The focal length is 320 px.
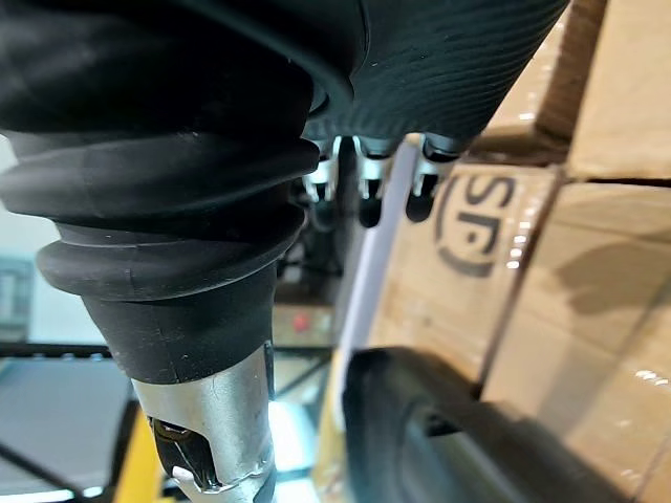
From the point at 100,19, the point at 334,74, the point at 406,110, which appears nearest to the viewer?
the point at 100,19

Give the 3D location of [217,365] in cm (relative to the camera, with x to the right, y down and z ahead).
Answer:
(-2.5, 2.4, 7.4)

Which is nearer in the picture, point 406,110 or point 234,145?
point 234,145

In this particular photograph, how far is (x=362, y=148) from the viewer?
0.146 metres

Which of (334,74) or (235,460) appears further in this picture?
(235,460)

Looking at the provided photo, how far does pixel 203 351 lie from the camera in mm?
70

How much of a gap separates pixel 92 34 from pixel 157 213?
2.2cm

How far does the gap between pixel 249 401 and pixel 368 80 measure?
8.6 centimetres

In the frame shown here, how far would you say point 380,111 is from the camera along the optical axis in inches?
3.42

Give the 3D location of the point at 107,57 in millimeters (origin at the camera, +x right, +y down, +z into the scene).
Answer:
(-26, -24, 37)

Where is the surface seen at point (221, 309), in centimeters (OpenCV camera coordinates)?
(-2.2, 1.0, 6.6)

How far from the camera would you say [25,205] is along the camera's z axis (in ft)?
0.158

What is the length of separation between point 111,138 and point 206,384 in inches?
2.19

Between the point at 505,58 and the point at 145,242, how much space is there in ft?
0.278

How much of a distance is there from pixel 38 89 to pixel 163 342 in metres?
0.047

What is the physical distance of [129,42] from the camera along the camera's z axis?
37 mm

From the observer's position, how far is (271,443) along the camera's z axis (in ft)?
0.333

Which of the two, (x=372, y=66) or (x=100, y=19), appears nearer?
(x=100, y=19)

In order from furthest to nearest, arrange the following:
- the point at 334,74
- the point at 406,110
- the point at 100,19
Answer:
the point at 406,110 → the point at 334,74 → the point at 100,19

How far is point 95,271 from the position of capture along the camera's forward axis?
0.172ft

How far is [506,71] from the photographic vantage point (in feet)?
0.251

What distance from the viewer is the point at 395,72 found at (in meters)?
0.070
